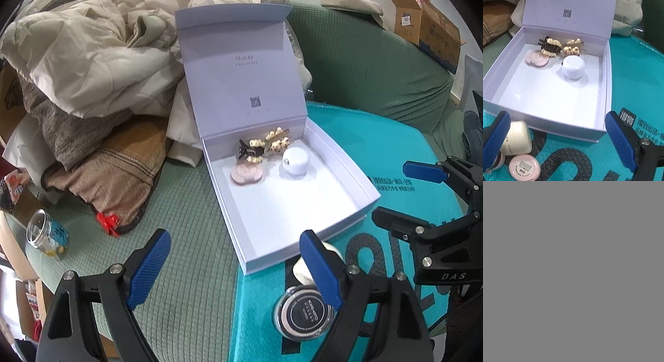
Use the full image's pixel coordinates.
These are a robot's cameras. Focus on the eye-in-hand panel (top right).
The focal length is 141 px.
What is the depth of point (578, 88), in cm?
28.2
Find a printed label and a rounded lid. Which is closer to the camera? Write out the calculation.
Printed label: pixel (524, 168), depth ≈ 16.8 cm
Rounded lid: pixel (572, 67), depth ≈ 27.6 cm
Compare the depths: 16.8 < 27.6
Closer to the camera: printed label
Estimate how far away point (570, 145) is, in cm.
21.4
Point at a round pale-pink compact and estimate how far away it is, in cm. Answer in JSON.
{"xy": [537, 57], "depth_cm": 32.0}
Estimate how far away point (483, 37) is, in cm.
35.3
